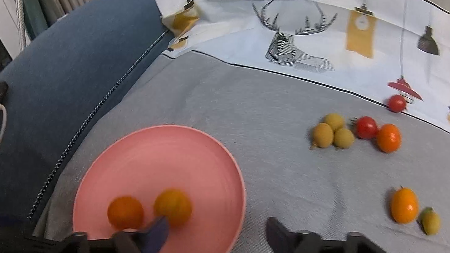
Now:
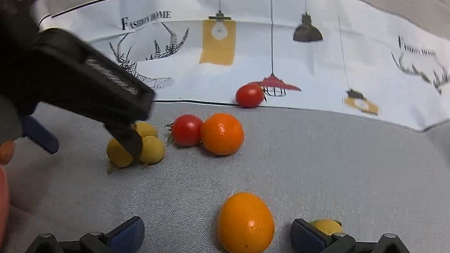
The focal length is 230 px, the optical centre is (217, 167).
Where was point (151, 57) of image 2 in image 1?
[300, 30]
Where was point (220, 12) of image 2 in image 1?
[364, 5]
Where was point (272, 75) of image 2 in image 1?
[402, 77]
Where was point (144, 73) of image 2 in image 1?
[300, 47]
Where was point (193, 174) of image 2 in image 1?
[372, 163]
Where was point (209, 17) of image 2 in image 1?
[355, 8]
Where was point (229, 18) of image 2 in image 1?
[371, 13]
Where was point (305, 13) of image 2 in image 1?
[429, 26]
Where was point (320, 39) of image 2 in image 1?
[437, 53]
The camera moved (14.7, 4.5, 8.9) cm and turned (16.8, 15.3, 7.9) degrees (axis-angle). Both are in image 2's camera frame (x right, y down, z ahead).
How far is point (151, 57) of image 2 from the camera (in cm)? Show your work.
In image 1: (300, 30)
Lens distortion: too large to triangulate
Estimated depth ≈ 38.8 cm
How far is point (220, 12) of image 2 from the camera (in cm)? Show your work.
In image 1: (364, 5)
Lens distortion: too large to triangulate
Estimated depth ≈ 35.6 cm
